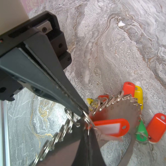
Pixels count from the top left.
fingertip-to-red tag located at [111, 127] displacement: 25 millimeters right, 5 millimeters up, 3 millimeters forward
